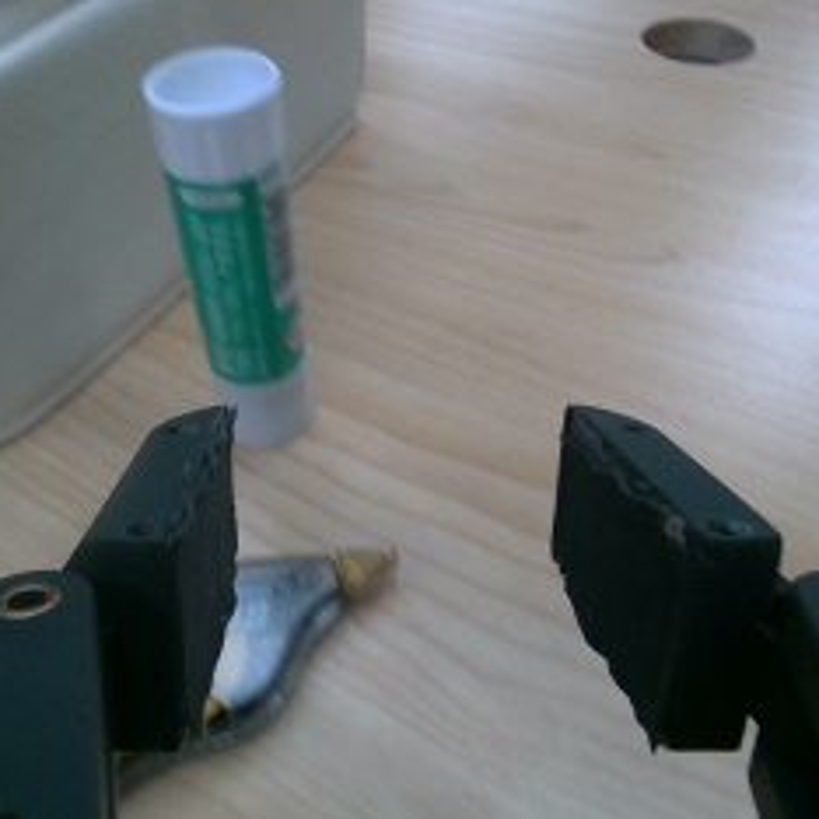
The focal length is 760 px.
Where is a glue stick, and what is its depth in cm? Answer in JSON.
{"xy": [239, 236], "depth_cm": 15.3}
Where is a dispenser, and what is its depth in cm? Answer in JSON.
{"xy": [285, 638], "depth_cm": 15.7}
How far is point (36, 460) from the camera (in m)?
0.206
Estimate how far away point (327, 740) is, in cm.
15.6
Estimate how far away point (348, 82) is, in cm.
28.8
